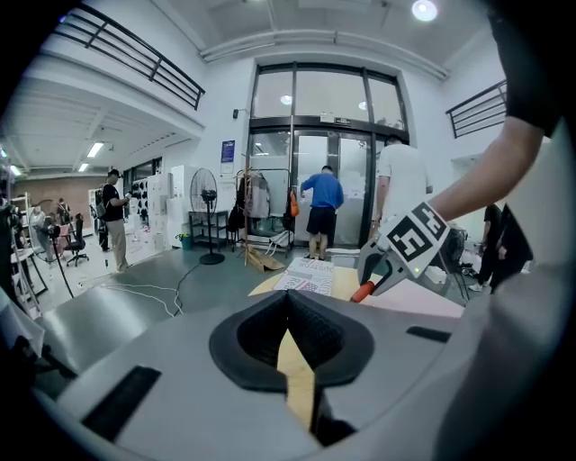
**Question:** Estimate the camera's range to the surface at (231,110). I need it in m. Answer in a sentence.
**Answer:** From where the picture was taken, the surface at (231,110) is about 2.303 m away.

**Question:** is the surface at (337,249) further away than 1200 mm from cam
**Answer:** Yes.

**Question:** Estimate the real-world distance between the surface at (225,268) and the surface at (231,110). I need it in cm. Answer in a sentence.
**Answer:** The surface at (225,268) and the surface at (231,110) sit about 321.1 cm from each other.

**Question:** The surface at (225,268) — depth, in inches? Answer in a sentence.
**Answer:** The surface at (225,268) has a depth from the camera of 73.4 in.

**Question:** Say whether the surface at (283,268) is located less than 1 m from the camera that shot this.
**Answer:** No.

